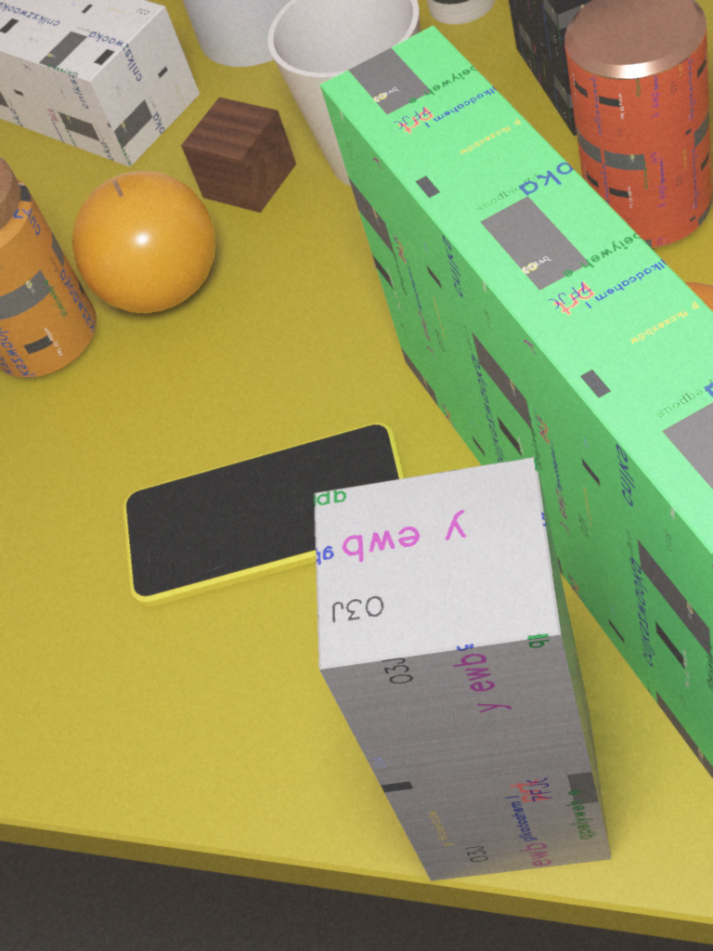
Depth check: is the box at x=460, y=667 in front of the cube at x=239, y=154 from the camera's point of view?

yep

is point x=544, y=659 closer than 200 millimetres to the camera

nope

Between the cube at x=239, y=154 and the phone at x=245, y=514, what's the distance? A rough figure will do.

224 millimetres

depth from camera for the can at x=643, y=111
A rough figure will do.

678 millimetres

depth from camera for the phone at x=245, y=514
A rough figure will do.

707 millimetres

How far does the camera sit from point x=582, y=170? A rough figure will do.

743 millimetres

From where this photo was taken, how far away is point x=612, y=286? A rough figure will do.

503 millimetres

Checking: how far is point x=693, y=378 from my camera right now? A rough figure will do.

472 millimetres

